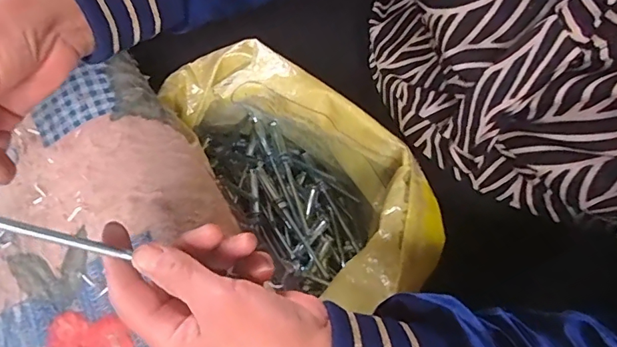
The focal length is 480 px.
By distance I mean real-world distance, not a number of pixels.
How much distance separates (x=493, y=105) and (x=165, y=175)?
0.767ft

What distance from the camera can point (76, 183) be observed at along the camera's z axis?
351 mm

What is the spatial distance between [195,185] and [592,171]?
270 millimetres

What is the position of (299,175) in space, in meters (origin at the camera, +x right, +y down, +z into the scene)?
(-0.010, 0.002, 0.557)

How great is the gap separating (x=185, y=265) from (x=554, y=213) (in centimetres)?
26.9

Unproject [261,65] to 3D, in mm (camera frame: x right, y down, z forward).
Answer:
(-42, -97, 431)

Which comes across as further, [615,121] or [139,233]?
[139,233]

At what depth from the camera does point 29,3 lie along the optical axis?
0.837 feet

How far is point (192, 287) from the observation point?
243mm

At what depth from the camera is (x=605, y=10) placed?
0.21 meters

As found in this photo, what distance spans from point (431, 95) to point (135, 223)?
0.778 feet

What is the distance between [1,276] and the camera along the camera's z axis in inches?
13.39

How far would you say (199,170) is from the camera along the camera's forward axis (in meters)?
0.40

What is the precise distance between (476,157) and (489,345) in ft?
0.44

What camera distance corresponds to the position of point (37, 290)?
0.33 meters

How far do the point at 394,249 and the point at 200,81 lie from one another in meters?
0.25

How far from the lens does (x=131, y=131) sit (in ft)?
1.20

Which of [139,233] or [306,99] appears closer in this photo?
[139,233]

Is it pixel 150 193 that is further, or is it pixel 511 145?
pixel 150 193

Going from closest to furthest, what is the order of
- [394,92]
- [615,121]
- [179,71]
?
[615,121], [394,92], [179,71]

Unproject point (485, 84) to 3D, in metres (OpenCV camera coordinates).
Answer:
(0.105, -0.053, 0.286)

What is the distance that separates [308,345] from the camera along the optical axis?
0.22 m

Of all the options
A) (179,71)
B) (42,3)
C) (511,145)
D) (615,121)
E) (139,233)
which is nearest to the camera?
(615,121)
